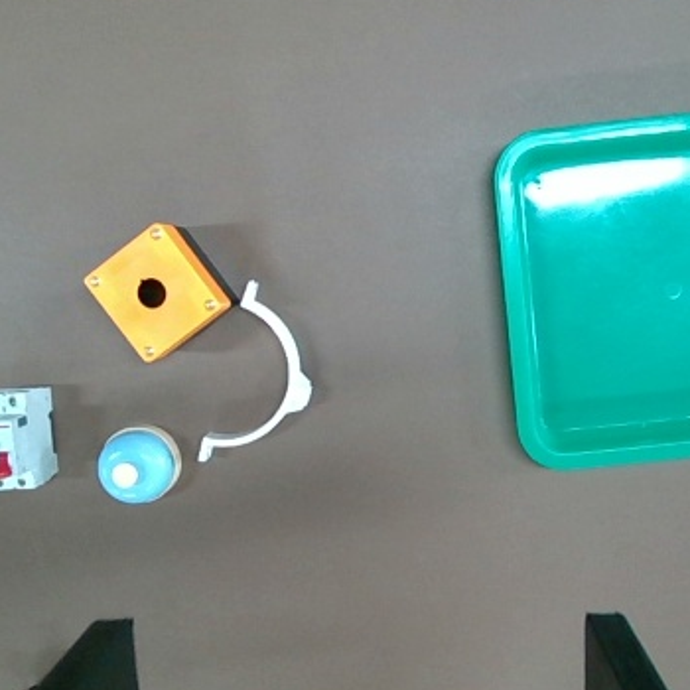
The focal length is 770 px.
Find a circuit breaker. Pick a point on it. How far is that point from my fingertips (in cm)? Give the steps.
Where the fingertips would meet: at (360, 629), depth ~ 16.4 cm
Circuit breaker: at (8, 436), depth ~ 57.0 cm
Ahead = object depth - fingertip depth = 57.0 - 16.4 = 40.6 cm
Right of the fingertips ~ -29.1 cm
Down from the fingertips ~ 0.4 cm
Straight-line distance = sqrt(ahead**2 + right**2 + down**2) = sqrt(40.6**2 + (-29.1)**2 + 0.4**2) = 50.0 cm
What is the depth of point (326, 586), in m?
0.647
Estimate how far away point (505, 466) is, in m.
0.631
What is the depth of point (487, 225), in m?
0.608
